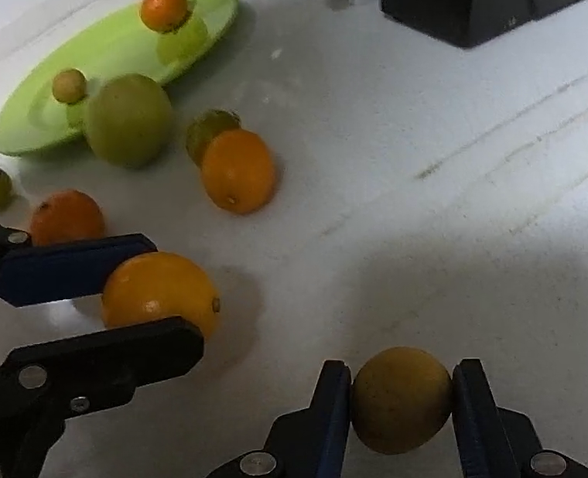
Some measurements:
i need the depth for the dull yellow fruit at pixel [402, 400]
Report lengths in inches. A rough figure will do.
4 in

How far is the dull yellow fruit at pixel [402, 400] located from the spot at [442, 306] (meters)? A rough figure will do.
0.06 m

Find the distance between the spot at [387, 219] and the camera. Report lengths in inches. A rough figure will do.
7 in

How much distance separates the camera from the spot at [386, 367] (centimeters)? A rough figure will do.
11 cm

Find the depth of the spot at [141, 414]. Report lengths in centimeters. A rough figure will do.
16 cm

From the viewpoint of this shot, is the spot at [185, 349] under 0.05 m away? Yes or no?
no

